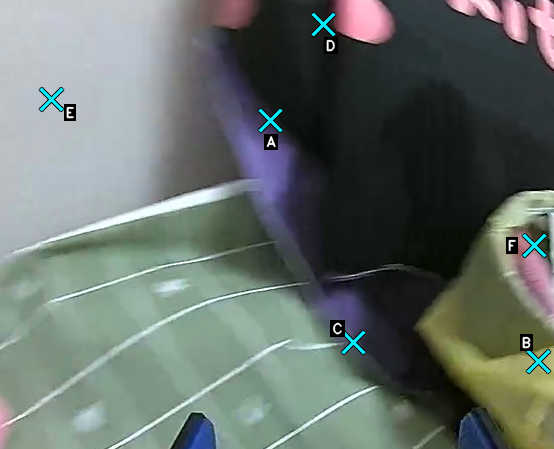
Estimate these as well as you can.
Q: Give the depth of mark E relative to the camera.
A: 0.283 metres
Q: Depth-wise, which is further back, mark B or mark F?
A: mark F
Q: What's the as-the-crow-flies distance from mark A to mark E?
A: 0.142 metres
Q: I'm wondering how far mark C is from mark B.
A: 0.148 metres
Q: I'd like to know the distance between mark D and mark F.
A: 0.202 metres
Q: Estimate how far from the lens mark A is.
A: 0.308 metres
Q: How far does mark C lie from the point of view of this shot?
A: 0.336 metres
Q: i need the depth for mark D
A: 0.280 metres
